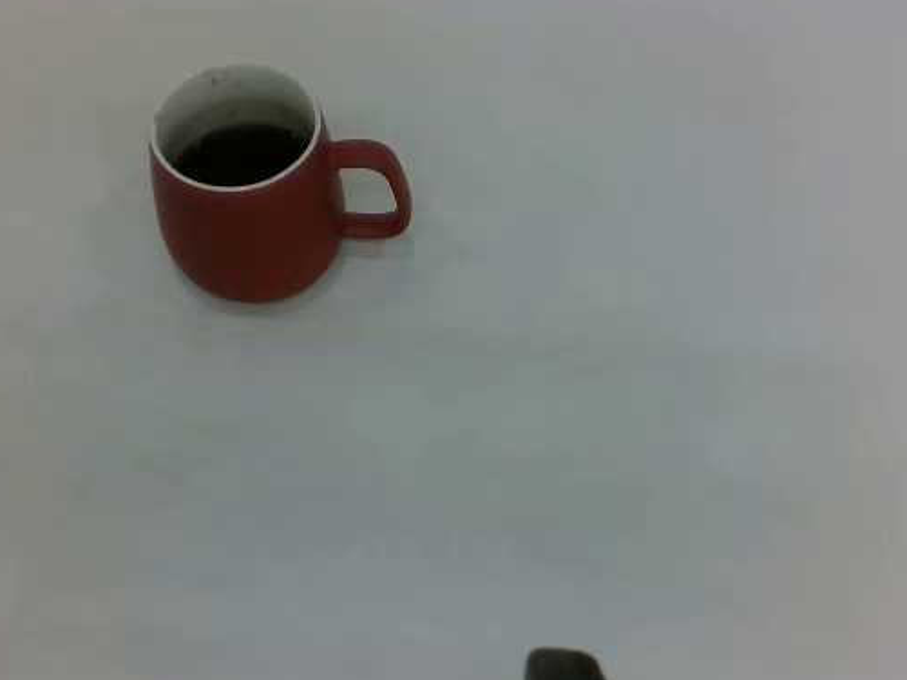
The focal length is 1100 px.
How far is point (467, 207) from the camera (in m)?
0.604
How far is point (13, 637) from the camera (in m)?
0.490
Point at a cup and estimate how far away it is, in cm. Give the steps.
Pixel: (252, 234)
Opposite edges: (205, 71), (323, 274)
Size in the image = sqrt((323 - 205)^2 + (274 - 71)^2) = 235 px
True size: about 11.4 cm
Depth = focal length * true size / size in the image = 1100 * 11.4 / 235 = 53.4 cm
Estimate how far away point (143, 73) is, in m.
0.650
